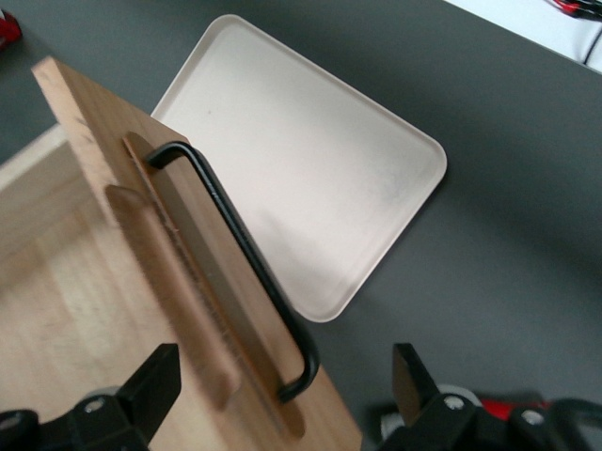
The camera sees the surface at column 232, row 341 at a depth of 18.6 cm.
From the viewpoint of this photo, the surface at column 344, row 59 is 47.0 cm away.
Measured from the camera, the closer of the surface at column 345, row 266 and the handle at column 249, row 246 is the handle at column 249, row 246.
